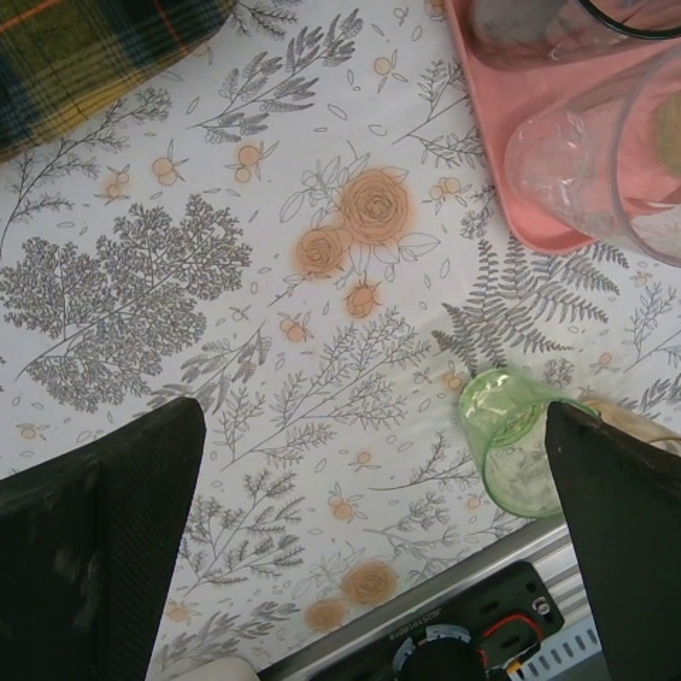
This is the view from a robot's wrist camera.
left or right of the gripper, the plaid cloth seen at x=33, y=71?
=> left
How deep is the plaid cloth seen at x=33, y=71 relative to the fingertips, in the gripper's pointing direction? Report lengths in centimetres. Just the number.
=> 18.3
